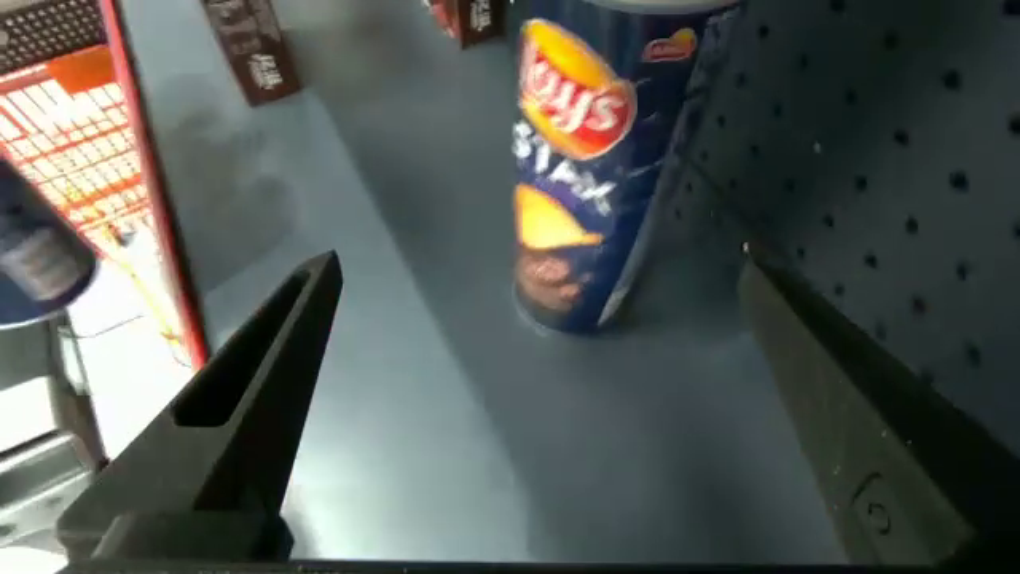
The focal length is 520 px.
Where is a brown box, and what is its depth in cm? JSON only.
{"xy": [243, 40], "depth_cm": 37.6}
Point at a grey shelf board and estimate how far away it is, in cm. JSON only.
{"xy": [512, 444], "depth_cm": 28.0}
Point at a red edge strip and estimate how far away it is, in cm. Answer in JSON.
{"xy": [118, 39], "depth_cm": 45.4}
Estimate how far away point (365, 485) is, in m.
0.267
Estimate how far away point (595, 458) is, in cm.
27.7
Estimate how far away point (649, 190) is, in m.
0.219
